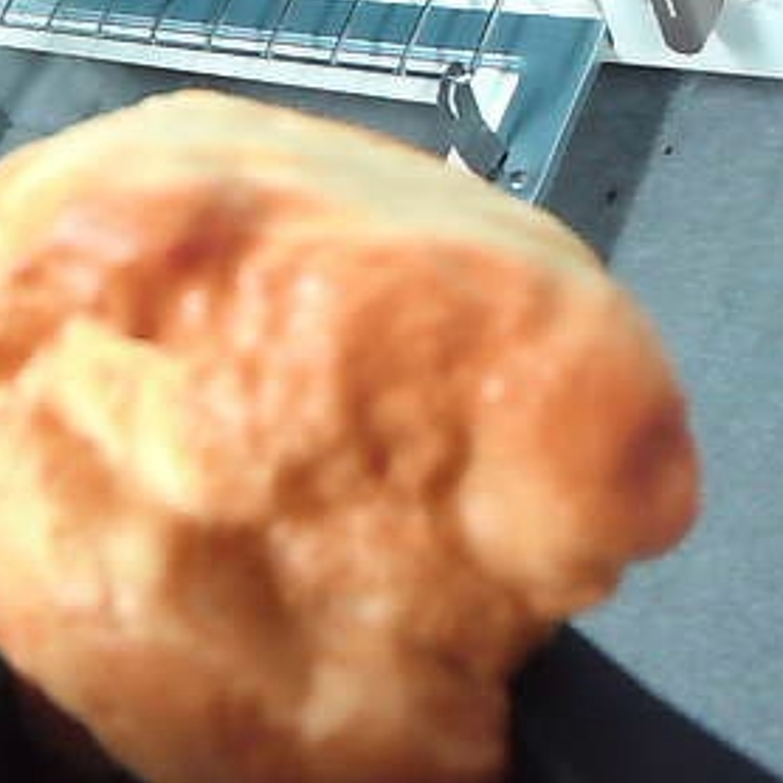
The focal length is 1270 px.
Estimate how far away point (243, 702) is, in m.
0.074
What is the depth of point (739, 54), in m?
0.354
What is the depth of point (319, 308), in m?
0.077
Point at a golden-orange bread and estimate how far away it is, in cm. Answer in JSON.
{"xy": [314, 426], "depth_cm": 7.5}
